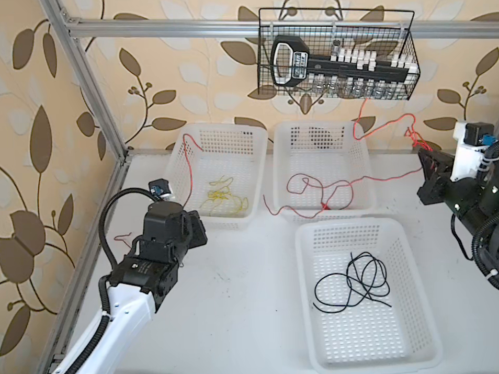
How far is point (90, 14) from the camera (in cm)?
92.8
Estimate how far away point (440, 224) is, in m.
1.06
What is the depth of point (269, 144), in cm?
110.9
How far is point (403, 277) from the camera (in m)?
0.89
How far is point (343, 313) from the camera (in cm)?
89.6
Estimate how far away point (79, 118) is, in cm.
104.3
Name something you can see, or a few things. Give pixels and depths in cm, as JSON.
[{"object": "black cable", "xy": [364, 279], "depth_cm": 93.0}, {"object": "black tool with handle", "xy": [292, 64], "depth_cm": 85.3}]
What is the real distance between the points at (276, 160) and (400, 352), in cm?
56.1
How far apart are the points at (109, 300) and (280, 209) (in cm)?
46.2
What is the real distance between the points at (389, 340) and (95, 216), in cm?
87.6
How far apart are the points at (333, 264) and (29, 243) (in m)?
0.69
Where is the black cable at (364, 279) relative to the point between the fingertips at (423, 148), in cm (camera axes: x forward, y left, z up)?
24.5, 5.3, -28.8
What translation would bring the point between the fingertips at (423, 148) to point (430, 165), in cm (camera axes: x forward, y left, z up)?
-1.5, -0.5, -3.1
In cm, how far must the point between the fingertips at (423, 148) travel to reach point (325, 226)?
32.9
